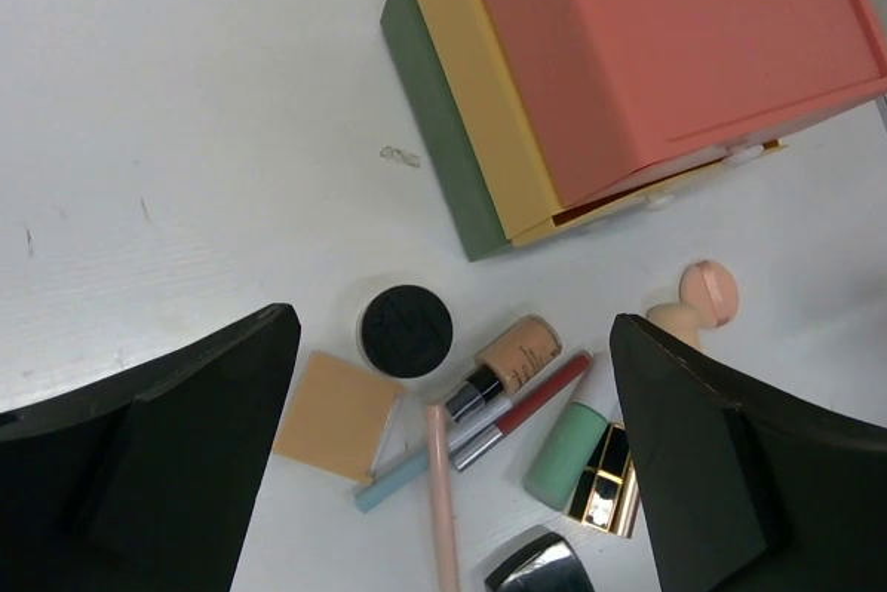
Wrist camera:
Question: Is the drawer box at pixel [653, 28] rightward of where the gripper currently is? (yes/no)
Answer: Yes.

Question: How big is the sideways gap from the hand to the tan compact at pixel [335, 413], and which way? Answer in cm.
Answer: I'd say 8.4 cm to the left.

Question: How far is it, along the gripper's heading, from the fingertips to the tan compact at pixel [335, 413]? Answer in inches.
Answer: Around 3.0 in to go.

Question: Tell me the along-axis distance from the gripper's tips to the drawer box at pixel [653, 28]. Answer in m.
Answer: Estimated 0.155 m.

